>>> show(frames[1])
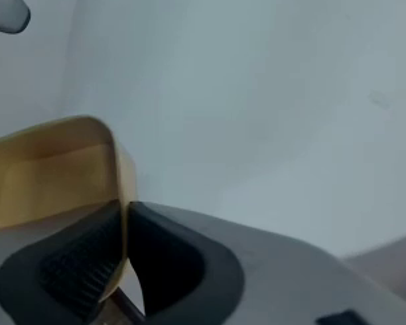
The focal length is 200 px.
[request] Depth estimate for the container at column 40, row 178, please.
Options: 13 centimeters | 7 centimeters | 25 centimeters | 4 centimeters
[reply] 13 centimeters
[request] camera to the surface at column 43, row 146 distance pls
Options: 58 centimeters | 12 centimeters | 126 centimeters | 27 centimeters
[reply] 12 centimeters
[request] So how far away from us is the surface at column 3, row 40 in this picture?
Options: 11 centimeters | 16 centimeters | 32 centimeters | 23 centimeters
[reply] 16 centimeters
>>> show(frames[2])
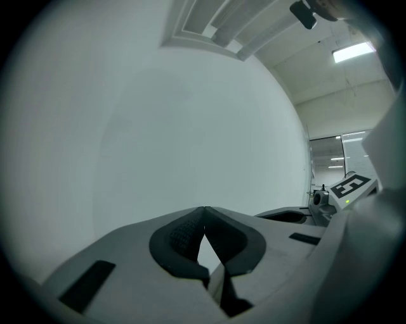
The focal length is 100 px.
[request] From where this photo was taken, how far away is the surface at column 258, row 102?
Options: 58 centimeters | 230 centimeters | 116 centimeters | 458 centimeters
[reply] 58 centimeters
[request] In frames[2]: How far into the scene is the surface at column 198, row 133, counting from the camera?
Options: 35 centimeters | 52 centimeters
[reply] 35 centimeters
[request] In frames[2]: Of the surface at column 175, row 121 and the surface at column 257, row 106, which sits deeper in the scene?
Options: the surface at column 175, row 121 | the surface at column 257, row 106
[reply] the surface at column 257, row 106
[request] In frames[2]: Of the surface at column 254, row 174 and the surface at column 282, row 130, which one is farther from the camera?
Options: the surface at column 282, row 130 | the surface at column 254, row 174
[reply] the surface at column 282, row 130
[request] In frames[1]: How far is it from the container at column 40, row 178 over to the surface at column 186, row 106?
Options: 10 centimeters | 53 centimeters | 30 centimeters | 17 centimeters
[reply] 17 centimeters
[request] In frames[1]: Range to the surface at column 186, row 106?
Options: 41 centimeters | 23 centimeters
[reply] 23 centimeters
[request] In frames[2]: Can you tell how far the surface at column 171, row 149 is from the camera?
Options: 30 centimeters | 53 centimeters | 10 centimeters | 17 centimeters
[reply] 30 centimeters
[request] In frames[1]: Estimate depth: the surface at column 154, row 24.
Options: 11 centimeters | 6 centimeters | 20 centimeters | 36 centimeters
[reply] 20 centimeters
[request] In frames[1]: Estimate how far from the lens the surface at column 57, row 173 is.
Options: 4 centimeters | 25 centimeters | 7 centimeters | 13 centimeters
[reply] 13 centimeters
